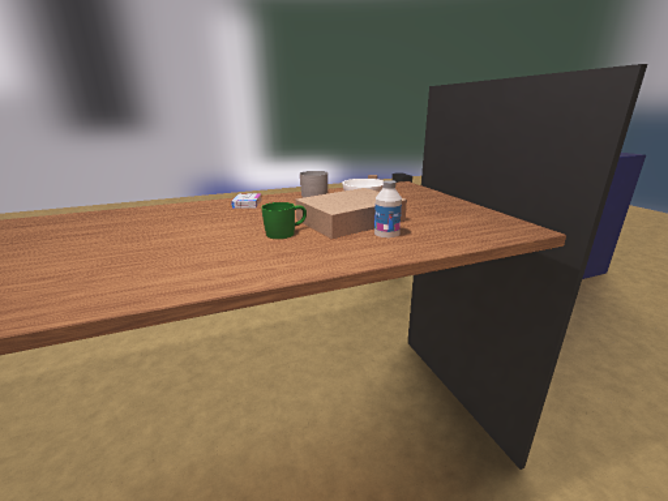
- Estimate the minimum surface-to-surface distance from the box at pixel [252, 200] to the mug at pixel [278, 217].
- approx. 9.4 inches
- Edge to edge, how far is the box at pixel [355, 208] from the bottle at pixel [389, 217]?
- approx. 0.5 inches
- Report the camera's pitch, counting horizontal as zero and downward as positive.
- approx. 23 deg
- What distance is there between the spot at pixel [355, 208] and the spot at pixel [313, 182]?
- approx. 12.1 inches
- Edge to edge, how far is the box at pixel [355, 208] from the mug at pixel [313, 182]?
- approx. 4.9 inches
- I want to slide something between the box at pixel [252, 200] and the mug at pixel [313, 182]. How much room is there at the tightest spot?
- approx. 5.5 inches
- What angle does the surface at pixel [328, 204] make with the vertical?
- approx. 89 deg
